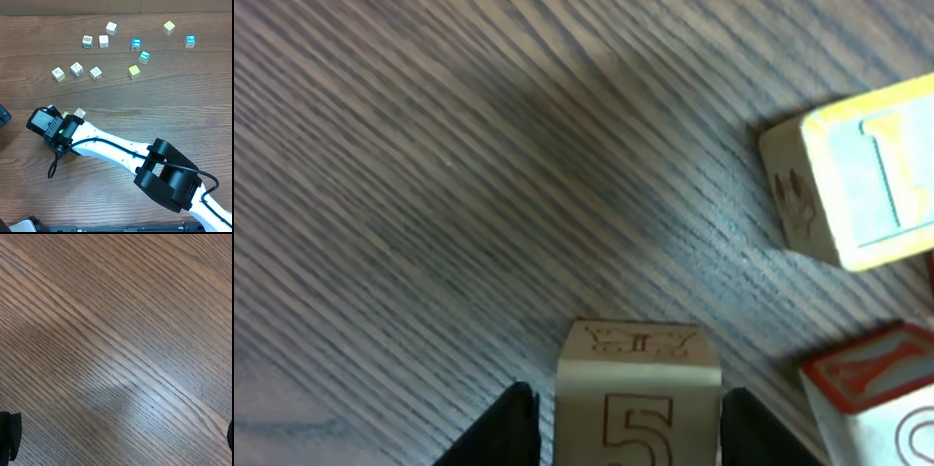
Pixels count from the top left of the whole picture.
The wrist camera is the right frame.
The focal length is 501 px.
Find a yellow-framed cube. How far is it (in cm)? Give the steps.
Position in the image: (894, 169)
Endpoints: (853, 98), (902, 259)
Size in pixels = sqrt((902 - 853)**2 + (259 - 98)**2) = 168 px
True size ~ 3.0 cm
Depth = focal length * true size / size in pixels = 501 * 3.0 / 168 = 8.9 cm
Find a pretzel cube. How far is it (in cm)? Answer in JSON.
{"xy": [925, 430], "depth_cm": 9.1}
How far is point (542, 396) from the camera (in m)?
0.120
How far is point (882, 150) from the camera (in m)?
0.088
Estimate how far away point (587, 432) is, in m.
0.088
